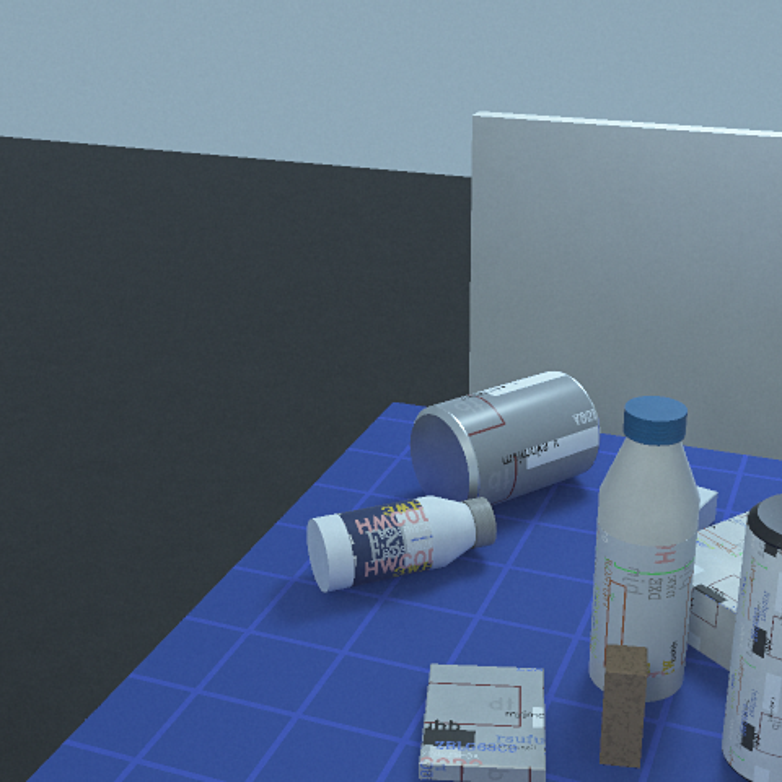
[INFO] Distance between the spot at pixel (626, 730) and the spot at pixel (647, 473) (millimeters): 122mm
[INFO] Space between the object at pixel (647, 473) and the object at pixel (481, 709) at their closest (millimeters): 26mm
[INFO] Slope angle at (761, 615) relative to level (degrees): 90 deg
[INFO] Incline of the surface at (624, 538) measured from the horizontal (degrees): 89 deg
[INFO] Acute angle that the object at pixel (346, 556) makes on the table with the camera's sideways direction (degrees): 21 deg
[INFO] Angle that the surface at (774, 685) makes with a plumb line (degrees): 0 deg
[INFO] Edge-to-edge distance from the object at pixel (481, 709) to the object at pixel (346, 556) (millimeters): 87mm
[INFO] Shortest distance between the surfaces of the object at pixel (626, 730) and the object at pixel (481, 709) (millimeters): 26mm
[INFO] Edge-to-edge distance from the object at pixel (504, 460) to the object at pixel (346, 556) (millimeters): 9mm
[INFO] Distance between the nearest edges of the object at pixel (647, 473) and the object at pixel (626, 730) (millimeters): 30mm
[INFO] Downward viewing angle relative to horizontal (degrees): 24 deg
